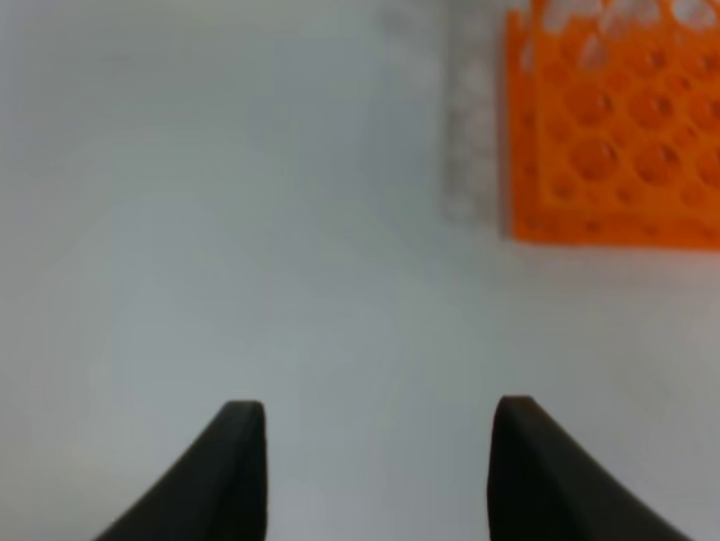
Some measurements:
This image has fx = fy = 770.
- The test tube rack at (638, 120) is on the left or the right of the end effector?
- Confirmed: right.
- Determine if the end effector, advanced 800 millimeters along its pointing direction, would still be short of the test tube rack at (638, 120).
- no
